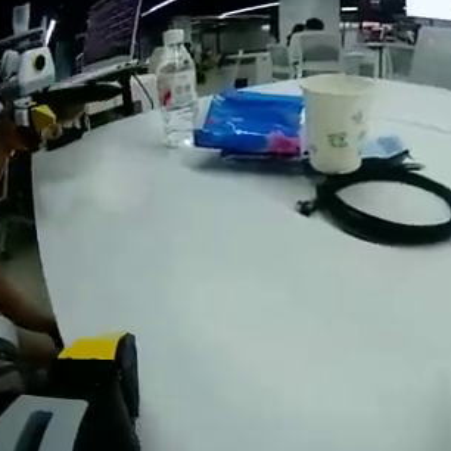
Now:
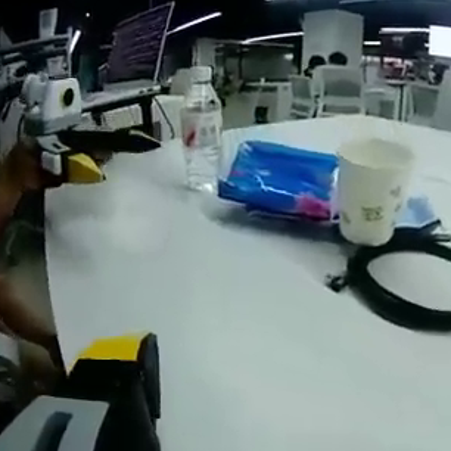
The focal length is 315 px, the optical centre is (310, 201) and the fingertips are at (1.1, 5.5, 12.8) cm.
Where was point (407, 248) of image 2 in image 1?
[378, 178]
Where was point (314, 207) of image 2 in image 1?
[284, 143]
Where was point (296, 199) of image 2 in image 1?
[267, 138]
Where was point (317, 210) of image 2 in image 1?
[287, 146]
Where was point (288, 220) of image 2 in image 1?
[261, 160]
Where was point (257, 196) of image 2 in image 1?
[230, 140]
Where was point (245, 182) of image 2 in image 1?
[219, 128]
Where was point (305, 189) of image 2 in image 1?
[276, 129]
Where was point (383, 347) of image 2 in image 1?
[355, 264]
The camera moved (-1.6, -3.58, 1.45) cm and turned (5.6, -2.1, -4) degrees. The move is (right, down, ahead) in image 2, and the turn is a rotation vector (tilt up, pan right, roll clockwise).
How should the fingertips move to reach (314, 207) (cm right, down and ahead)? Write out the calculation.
In image 1: (284, 143)
Lens distortion: small
Without the rotation = (284, 143) rotated by (-5.6, 2.1, 4) degrees = (299, 173)
Disparity in y = 173 − 207 = -34 px
Pixels from centre = 173 − 201 = -28 px
Depth = (focal length × move down − pixels from centre × move ahead) ÷ disparity = (315 × (-3.58) − (-28) × 1.45) ÷ (-34) = (-1127.7 − (-40.6)) ÷ (-34) = -1087.1 ÷ (-34) = 32.0 cm
Right of the camera = (x − centre x) × depth ÷ focal length = (314 − 310) × 32.0 ÷ 315 = 0.4 cm
Down from the camera = (y − centre y) × depth ÷ focal length = (207 − 201) × 32.0 ÷ 315 = 0.6 cm
Offset = (right, down, depth) − fingertips = (0.4, 0.6, 32.0) − (1.1, 5.5, 12.8) = (-0.7, -4.9, 19.2) cm
Would closing now pinch that exact spot? no
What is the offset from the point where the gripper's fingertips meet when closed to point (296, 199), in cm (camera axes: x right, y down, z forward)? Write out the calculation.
In image 1: (267, 138)
Lens distortion: small
Without the rotation = (267, 138) rotated by (-5.6, 2.1, 4) degrees = (283, 167)
Disparity in y = 167 − 199 = -32 px
Pixels from centre = 167 − 201 = -34 px
Depth = (focal length × move down − pixels from centre × move ahead) ÷ disparity = (315 × (-3.58) − (-34) × 1.45) ÷ (-32) = (-1127.7 − (-49.3)) ÷ (-32) = -1078.4 ÷ (-32) = 33.7 cm
Right of the camera = (x − centre x) × depth ÷ focal length = (296 − 310) × 33.7 ÷ 315 = -1.5 cm
Down from the camera = (y − centre y) × depth ÷ focal length = (199 − 201) × 33.7 ÷ 315 = -0.2 cm
Offset = (right, down, depth) − fingertips = (-1.5, -0.2, 33.7) − (1.1, 5.5, 12.8) = (-2.6, -5.7, 20.9) cm
Would closing now pinch that exact spot? no
